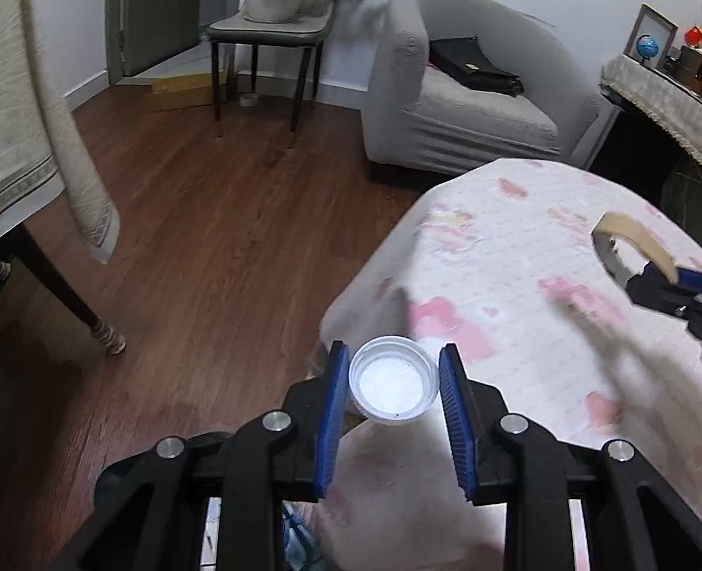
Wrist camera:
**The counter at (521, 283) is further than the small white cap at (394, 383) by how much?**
about 10.3 centimetres

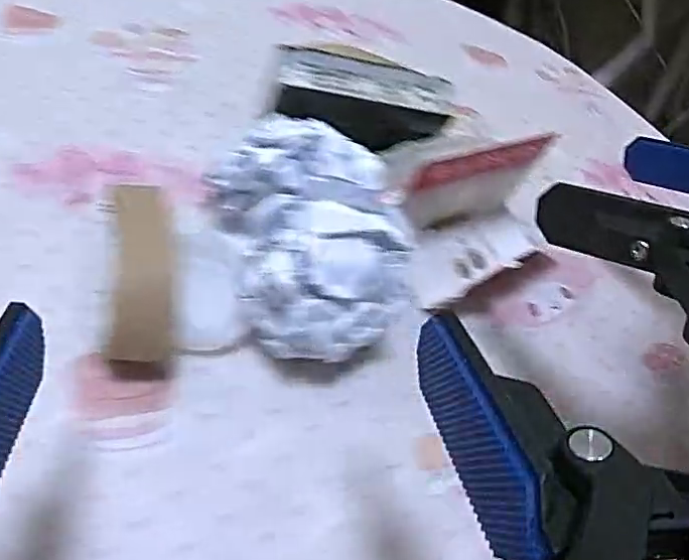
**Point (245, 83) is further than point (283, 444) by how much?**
about 10.6 centimetres

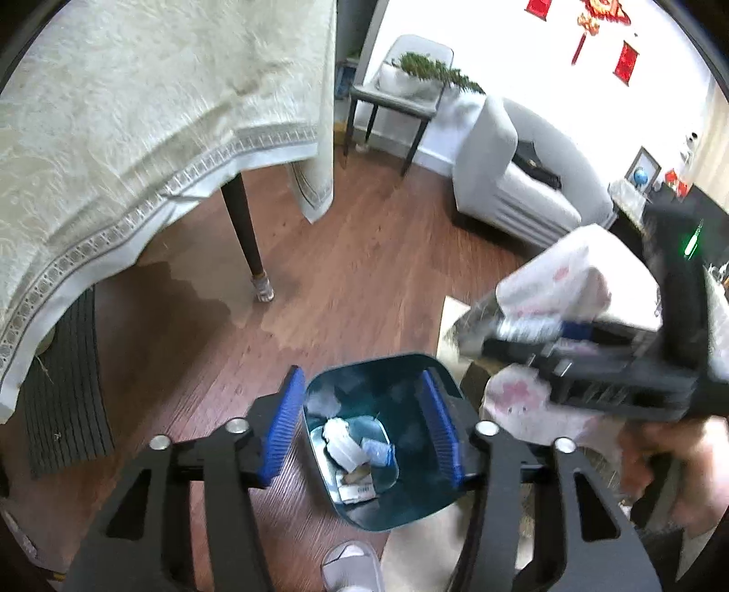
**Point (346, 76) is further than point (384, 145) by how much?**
about 86.6 centimetres

